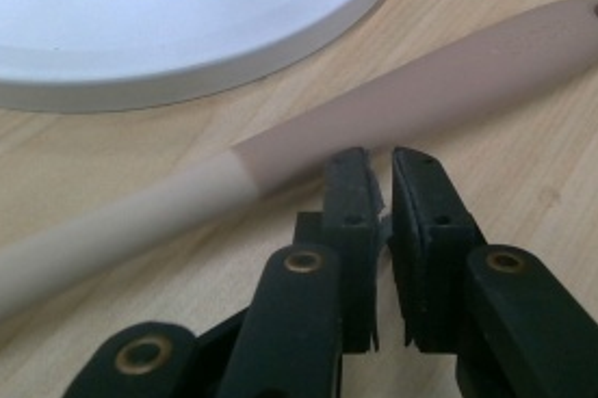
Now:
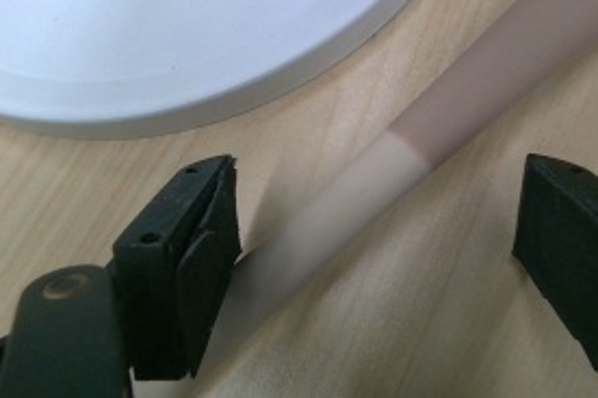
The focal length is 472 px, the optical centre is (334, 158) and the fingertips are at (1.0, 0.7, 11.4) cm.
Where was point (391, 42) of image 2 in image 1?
[276, 87]
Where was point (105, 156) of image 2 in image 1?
out of view
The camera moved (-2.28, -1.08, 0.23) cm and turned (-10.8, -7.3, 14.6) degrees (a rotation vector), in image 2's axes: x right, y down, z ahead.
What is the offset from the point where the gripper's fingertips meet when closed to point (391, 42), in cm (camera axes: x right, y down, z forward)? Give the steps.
In image 1: (276, 87)
Lens distortion: small
With the camera's turn undone = (276, 87) rotated by (10.8, 7.3, -14.6) degrees = (307, 4)
Shift in x = 307 - 391 = -84 px
Pixels from centre = 307 - 334 = -27 px
Depth = (focal length · move right - pixels from centre · move ahead) / shift = (472 · (-2.28) - (-27) · 0.23) / (-84) = (-1076.16 - (-6.21)) / (-84) = -1069.95 / (-84) = 12.7 cm
Right of the camera = (x - centre x) · depth / focal length = (391 - 334) · 12.7 / 472 = 1.5 cm
Down from the camera = (y - centre y) · depth / focal length = (42 - 158) · 12.7 / 472 = -3.1 cm
Offset = (right, down, depth) - fingertips = (1.5, -3.1, 12.7) - (1.0, 0.7, 11.4) = (0.5, -3.8, 1.3) cm
If I closed now, would that point be between the fingertips? no
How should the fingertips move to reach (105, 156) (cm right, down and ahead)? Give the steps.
In image 1: out of view, so can't triangulate
Depth ≈ 12.6 cm
Right of the camera = (x - centre x) · depth / focal length = (105 - 334) · 12.6 / 472 = -6.1 cm
Down from the camera = (y - centre y) · depth / focal length = (156 - 158) · 12.6 / 472 = -0.1 cm
Offset = (right, down, depth) - fingertips = (-6.1, -0.1, 12.6) - (1.0, 0.7, 11.4) = (-7.1, -0.8, 1.2) cm
If I closed now, would that point be between the fingertips? no
